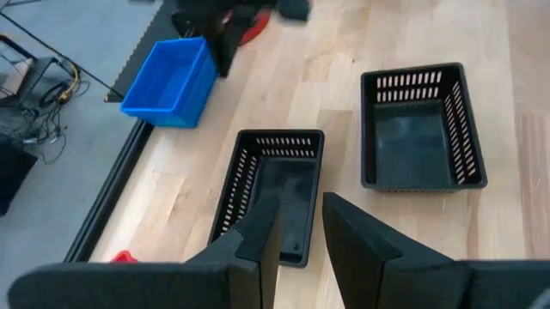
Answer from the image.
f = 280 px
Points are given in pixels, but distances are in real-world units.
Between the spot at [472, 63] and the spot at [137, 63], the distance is 2237 mm.
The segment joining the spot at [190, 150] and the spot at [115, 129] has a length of 1691 mm.
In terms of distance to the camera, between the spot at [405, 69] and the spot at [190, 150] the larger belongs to the spot at [190, 150].
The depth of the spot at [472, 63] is 367 mm.
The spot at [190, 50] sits 492 mm from the camera.
